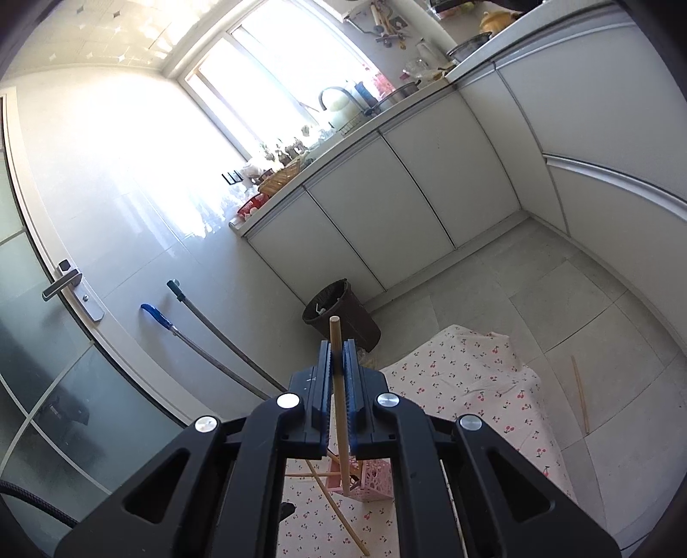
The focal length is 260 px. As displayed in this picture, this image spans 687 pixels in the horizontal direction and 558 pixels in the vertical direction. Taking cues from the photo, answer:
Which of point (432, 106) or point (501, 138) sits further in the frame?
point (432, 106)

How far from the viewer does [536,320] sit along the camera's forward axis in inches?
26.45

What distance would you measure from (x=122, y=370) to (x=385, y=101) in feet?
4.586

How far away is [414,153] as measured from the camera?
96.6cm

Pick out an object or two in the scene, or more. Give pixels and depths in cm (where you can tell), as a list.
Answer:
- held chopstick [339,395]
- tiled kitchen floor [558,292]: 66.5 cm

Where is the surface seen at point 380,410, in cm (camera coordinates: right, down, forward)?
(1.3, 4.0, 7.6)

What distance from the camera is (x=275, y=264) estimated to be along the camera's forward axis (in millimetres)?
1305

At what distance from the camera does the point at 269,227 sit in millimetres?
1211

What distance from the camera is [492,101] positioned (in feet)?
2.046

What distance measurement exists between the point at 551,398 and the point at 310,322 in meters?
0.932

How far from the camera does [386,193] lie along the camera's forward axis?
106.9 cm

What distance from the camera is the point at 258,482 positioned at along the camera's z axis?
0.153 feet

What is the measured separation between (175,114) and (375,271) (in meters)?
1.577

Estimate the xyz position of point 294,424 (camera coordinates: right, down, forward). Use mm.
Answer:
(-14, 43, 73)

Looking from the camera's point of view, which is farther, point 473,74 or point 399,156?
point 399,156

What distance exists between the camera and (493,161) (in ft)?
3.015

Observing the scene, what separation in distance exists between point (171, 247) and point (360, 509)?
0.987 m

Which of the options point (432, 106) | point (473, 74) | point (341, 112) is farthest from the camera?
point (341, 112)
